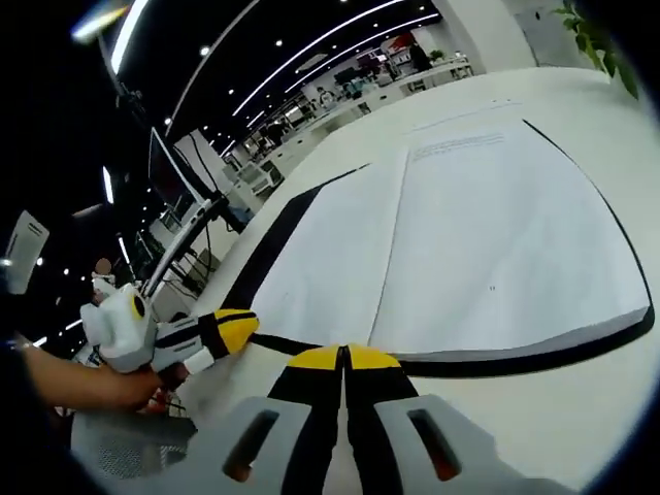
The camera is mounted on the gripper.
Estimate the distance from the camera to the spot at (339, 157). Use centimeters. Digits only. 50.2
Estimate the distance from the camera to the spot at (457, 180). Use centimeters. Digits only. 16.9
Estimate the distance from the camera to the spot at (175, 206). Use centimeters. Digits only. 52.7
